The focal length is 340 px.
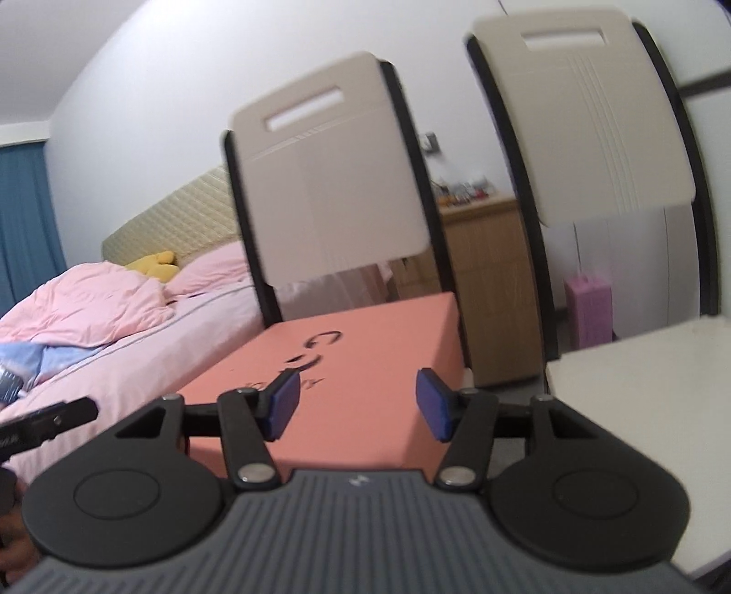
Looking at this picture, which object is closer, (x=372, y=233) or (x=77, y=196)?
(x=372, y=233)

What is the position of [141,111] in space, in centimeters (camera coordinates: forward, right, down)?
(147.9, -124.8, -107.1)

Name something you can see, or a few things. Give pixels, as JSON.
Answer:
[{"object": "white desk", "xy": [648, 389]}]

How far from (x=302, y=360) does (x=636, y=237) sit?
2.644 ft

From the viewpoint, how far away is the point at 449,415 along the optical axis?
9.2 centimetres

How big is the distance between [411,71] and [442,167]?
16.05 inches

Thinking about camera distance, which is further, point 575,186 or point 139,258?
point 139,258

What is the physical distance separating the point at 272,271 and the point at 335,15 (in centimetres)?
126.2

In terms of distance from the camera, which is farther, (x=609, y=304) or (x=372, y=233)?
(x=609, y=304)

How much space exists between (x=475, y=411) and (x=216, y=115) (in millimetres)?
1695

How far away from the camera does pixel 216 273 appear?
40.54 inches

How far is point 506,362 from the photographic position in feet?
3.018

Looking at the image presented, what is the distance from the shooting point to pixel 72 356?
55.1 cm

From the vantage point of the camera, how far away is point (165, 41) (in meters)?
1.323

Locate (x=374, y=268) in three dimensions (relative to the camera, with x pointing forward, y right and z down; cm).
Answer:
(114.9, 6.4, -8.9)

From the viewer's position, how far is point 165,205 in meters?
1.483

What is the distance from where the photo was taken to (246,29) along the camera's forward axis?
1196mm

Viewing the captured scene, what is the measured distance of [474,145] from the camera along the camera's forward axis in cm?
111.7
